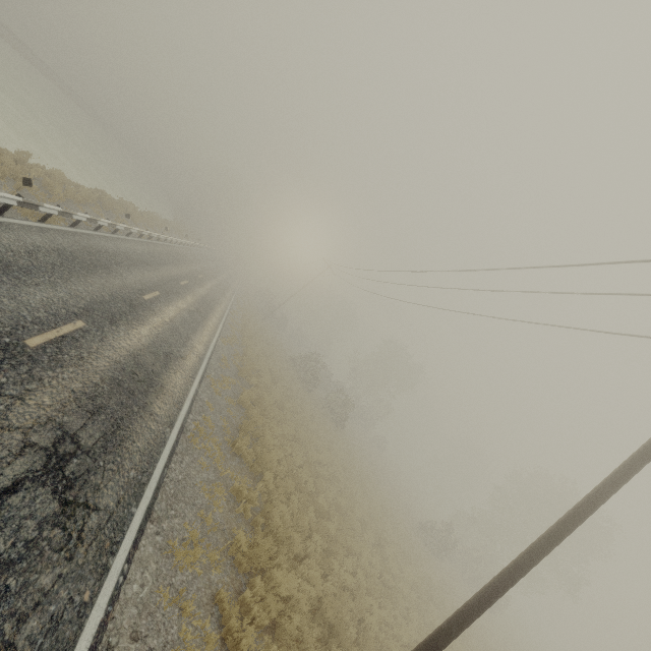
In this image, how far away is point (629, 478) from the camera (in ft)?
19.0

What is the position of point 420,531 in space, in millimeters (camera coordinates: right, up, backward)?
(8021, -17373, -27453)

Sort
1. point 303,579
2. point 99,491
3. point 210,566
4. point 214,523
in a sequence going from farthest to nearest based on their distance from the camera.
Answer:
point 303,579 > point 214,523 > point 210,566 > point 99,491

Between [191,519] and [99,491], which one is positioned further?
[191,519]

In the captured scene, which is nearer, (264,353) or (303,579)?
(303,579)

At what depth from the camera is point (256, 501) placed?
9.53 meters

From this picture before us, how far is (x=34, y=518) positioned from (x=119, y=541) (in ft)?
4.48

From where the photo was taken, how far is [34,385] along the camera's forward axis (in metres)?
5.89

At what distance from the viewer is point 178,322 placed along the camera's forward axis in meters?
14.9

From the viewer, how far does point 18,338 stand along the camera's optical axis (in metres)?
6.38

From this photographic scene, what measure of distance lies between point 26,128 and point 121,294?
1796cm

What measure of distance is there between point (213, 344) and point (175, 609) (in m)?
13.0

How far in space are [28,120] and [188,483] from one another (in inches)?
1113

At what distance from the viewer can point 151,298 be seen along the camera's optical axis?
14.1m

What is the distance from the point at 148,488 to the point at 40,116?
3374cm

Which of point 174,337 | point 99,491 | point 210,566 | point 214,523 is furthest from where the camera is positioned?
point 174,337

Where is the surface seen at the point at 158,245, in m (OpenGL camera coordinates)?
(-12.14, 5.79, -23.61)

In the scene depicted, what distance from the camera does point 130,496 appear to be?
6.03 m

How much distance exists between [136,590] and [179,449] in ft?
12.1

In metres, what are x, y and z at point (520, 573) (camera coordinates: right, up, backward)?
(3.42, -4.34, -5.71)

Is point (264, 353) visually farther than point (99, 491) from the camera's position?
Yes
